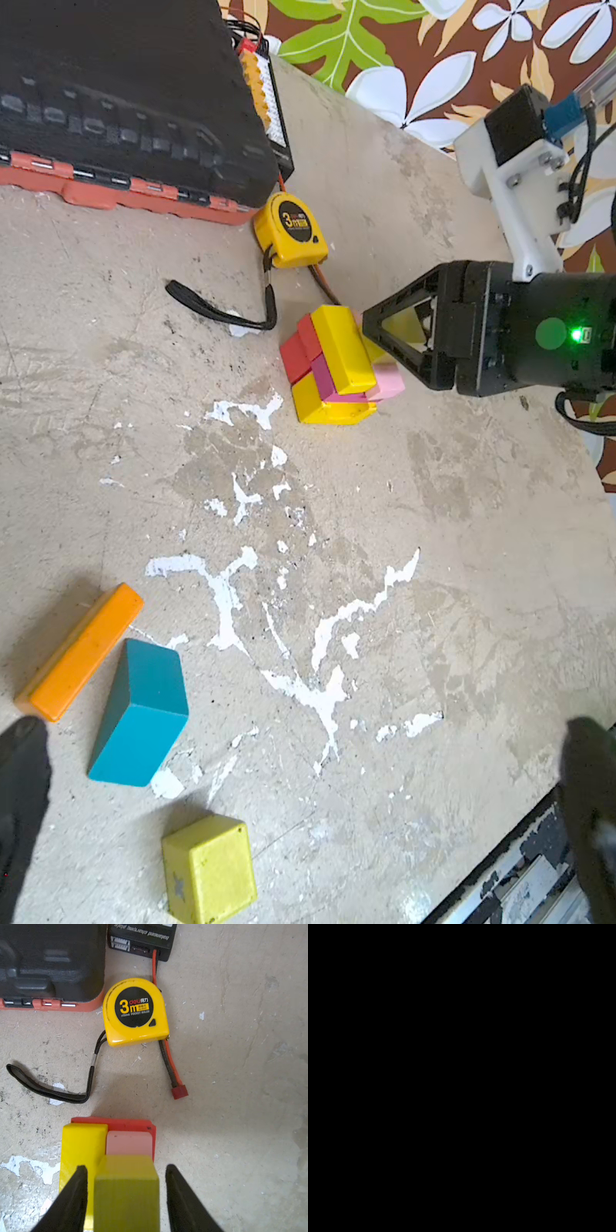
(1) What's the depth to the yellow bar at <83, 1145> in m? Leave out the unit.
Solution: 0.105
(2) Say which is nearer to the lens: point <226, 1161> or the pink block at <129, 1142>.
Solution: pink block at <129, 1142>
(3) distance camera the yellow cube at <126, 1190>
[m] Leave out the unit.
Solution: 0.076
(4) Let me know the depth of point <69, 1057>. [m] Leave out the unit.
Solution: 0.165
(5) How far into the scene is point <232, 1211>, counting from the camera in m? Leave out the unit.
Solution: 0.177
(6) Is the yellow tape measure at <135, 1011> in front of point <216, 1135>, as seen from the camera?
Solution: yes
